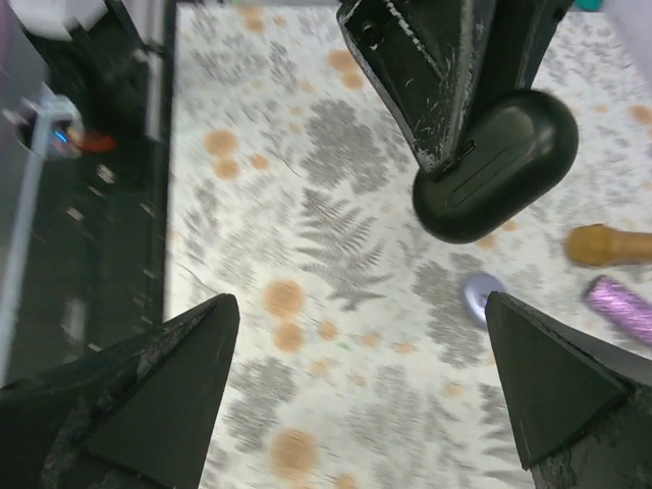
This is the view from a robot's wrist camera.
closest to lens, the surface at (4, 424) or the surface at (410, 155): The surface at (4, 424)
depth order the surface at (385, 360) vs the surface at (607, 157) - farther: The surface at (607, 157)
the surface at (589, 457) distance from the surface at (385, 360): 0.359 m
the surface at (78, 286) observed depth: 0.448 m
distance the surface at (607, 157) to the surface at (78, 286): 0.659 m
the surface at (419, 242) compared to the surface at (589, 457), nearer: The surface at (589, 457)
